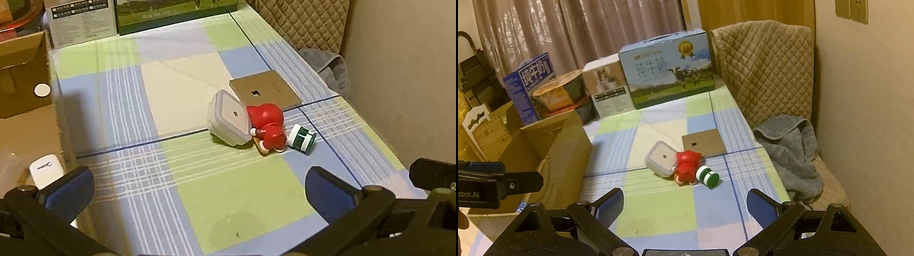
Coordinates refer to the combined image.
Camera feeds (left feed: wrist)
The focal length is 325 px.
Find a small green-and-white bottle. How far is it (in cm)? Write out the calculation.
Position in the image: (304, 137)
Edge pixels: (288, 133), (314, 143)
Size in the image = √((314 - 288)² + (143 - 133)²) = 28 px
Real size ≈ 3.7 cm
Distance from the camera = focal length × real size / size in the image = 325 × 3.7 / 28 = 42.9 cm
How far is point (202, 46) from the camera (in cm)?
60.8
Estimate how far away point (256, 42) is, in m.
0.630
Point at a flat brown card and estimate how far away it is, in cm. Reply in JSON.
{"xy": [265, 90], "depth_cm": 51.0}
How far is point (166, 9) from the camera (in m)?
0.639
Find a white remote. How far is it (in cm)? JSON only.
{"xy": [46, 169], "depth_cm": 36.4}
